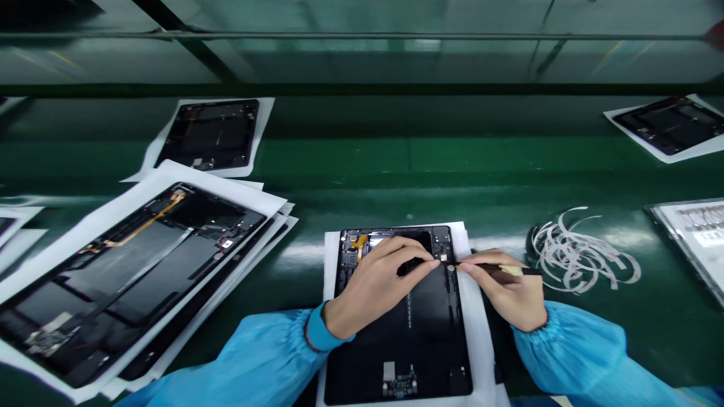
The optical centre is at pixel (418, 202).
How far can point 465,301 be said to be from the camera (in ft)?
0.730

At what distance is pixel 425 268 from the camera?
0.700 feet

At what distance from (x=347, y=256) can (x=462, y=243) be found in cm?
16.3

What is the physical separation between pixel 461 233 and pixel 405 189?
0.132 metres

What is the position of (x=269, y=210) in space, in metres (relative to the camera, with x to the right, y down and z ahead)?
(-0.206, 0.015, 0.244)

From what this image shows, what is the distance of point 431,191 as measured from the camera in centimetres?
30.6

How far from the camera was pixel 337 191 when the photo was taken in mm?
307

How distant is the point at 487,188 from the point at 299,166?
34.9cm

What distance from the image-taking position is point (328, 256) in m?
0.242

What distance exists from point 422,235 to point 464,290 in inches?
4.20

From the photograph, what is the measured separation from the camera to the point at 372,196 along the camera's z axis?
11.89 inches

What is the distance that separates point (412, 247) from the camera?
210mm

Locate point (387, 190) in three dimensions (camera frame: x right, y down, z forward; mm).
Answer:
(-53, -27, 306)

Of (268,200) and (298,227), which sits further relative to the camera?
(298,227)

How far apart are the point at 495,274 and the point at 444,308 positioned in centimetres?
8.6

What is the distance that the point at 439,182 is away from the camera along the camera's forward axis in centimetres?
31.5

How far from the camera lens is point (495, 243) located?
275 mm

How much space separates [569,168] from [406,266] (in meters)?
0.382

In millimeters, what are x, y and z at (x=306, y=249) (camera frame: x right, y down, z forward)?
(-167, 94, 266)
